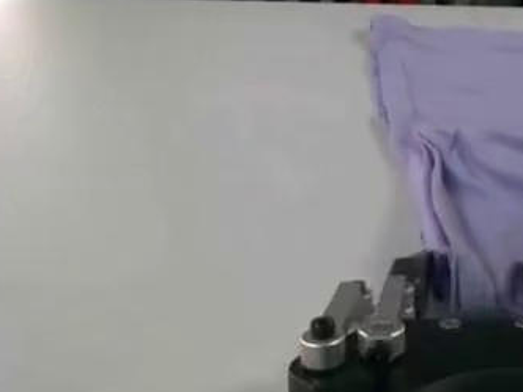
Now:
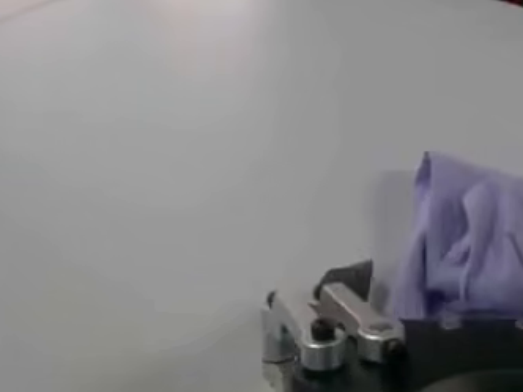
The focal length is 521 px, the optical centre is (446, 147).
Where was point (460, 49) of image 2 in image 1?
[372, 84]
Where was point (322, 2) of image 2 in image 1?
[170, 76]
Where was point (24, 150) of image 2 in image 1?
out of view
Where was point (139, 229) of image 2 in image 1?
out of view
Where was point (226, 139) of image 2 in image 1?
[136, 370]
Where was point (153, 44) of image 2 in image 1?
out of view
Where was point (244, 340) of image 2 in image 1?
out of view
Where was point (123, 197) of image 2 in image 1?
out of view
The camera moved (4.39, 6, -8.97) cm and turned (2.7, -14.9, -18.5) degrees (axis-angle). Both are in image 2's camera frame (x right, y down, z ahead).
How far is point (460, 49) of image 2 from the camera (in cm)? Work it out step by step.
Same point in image 1: (372, 84)
Lens distortion: small
With the camera's turn undone = (372, 84) rotated by (-2.7, 14.9, 18.5) degrees = (526, 110)
Shift in x = 526 - 460 = 66 px
Pixels from centre = 526 - 446 = 80 px
Depth = (focal length * move right - pixels from centre * move ahead) / shift = (521 * 4.39 - 80 * (-8.97)) / 66 = (2287.19 - (-717.6)) / 66 = 3004.79 / 66 = 45.5 cm
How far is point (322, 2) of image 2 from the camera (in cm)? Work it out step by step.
Same point in image 1: (170, 76)
Lens distortion: small
With the camera's turn undone = (170, 76) rotated by (-2.7, 14.9, 18.5) degrees = (353, 50)
Shift in y = 50 - 2 = 48 px
Pixels from centre = 50 - 147 = -97 px
Depth = (focal length * move down - pixels from centre * move ahead) / shift = (521 * 6 - (-97) * (-8.97)) / 48 = (3126 - 870.09) / 48 = 2255.91 / 48 = 47.0 cm
